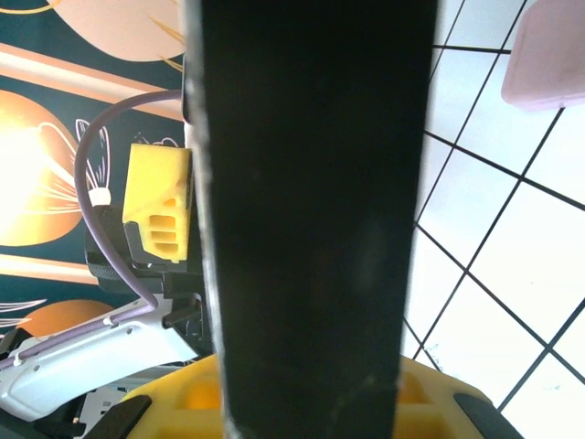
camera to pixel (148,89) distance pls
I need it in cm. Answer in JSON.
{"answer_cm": 54.1}
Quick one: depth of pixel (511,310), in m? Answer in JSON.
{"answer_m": 0.301}
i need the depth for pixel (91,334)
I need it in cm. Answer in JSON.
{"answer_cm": 31.9}
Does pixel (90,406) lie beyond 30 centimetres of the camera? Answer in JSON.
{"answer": true}
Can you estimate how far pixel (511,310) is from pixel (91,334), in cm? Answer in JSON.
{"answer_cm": 36.4}
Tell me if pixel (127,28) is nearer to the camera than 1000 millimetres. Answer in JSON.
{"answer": true}
